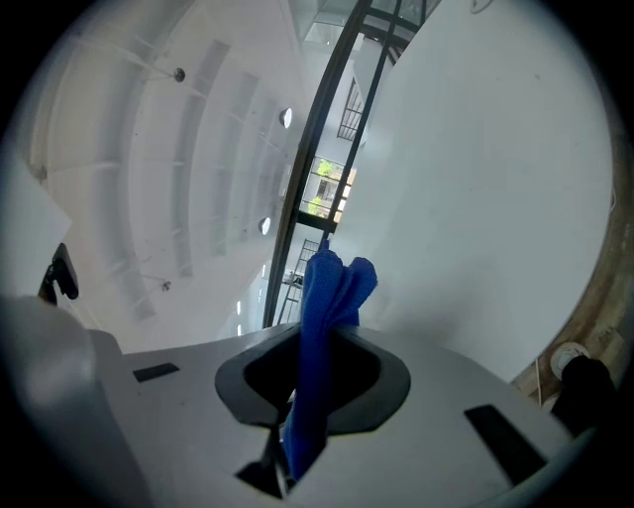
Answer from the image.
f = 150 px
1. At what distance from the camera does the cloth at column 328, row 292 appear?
In this image, the depth of the cloth at column 328, row 292 is roughly 3.9 inches.
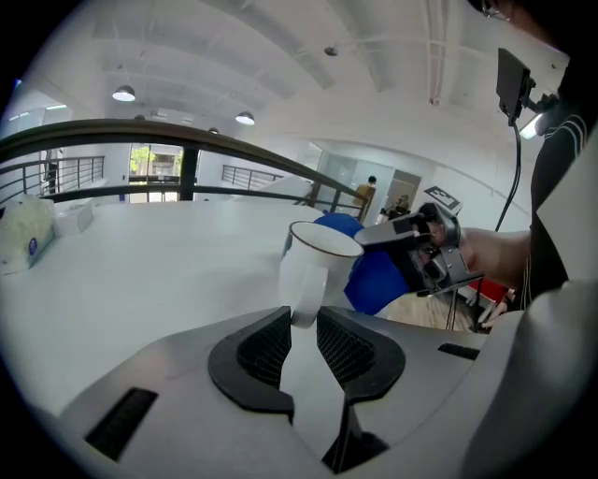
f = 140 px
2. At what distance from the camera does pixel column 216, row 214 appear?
In this image, the depth of pixel column 216, row 214 is roughly 14.6 inches.
